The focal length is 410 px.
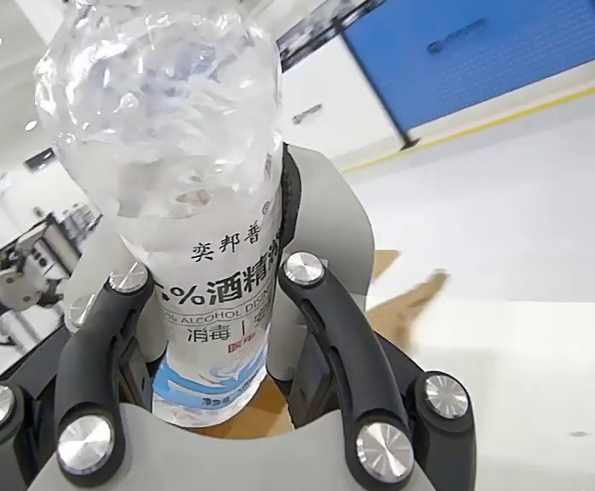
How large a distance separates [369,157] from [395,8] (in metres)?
1.32

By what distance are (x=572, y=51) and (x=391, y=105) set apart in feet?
4.03

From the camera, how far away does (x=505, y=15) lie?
2387 mm

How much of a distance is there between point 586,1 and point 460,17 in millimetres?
686

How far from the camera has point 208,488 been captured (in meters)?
0.06

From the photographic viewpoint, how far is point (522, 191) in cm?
198.0

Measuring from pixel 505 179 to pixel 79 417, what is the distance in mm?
2362

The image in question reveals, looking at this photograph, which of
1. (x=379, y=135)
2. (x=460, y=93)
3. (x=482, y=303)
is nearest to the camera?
(x=482, y=303)

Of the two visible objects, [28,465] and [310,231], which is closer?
[28,465]

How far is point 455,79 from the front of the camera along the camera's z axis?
9.199 ft

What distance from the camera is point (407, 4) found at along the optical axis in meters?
2.63

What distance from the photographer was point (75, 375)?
0.225 feet

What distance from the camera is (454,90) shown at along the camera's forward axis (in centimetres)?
285.8

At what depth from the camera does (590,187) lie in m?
1.72

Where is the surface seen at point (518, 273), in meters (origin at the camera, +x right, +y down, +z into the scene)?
(0.782, 0.104, 1.583)

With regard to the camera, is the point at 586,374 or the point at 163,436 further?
the point at 586,374

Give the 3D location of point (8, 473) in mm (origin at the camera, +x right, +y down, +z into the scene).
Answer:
(-45, 36, 64)

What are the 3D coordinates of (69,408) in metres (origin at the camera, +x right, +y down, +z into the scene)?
(-0.035, 0.025, 0.064)

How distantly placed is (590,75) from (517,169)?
88.8 centimetres

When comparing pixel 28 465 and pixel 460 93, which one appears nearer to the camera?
pixel 28 465

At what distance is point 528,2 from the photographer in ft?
7.48

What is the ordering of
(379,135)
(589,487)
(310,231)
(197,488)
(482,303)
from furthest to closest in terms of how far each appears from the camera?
(379,135) > (482,303) > (589,487) > (310,231) > (197,488)

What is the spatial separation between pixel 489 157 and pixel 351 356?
2668 mm
